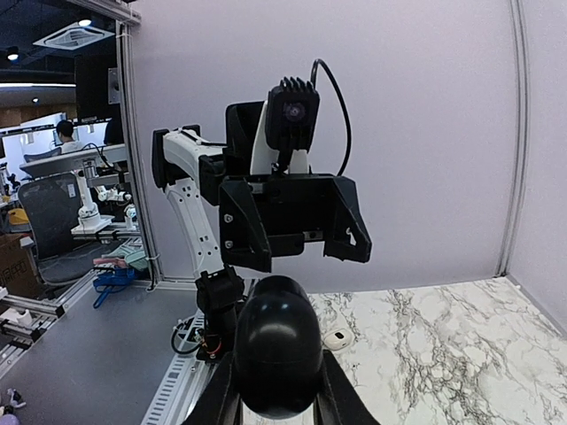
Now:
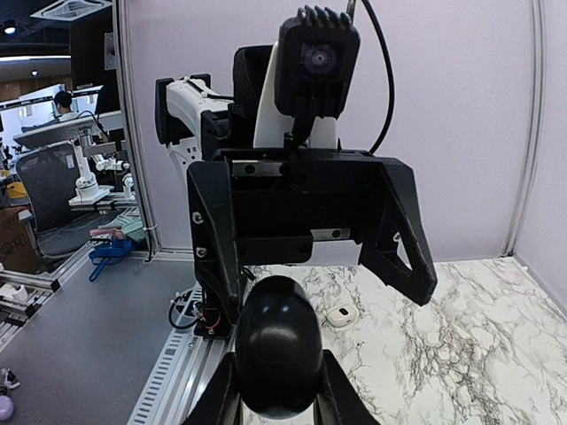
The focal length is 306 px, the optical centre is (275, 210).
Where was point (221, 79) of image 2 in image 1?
[220, 116]
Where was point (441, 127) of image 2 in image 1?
[430, 155]
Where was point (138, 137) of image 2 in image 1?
[141, 170]
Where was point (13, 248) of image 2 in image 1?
[14, 274]
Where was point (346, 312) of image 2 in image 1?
[342, 336]
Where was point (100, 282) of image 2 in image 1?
[104, 309]
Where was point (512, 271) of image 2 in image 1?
[505, 290]
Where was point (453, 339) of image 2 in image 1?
[446, 358]
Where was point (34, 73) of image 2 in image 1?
[35, 101]
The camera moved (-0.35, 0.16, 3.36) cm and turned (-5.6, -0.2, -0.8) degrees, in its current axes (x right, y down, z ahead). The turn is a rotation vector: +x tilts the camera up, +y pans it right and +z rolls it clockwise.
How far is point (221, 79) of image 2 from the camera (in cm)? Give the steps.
In image 1: (220, 116)
Lens distortion: too large to triangulate
Depth ≈ 62.7 cm
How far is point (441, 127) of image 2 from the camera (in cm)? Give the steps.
In image 1: (430, 155)
Lens distortion: too large to triangulate
Depth ≈ 62.1 cm
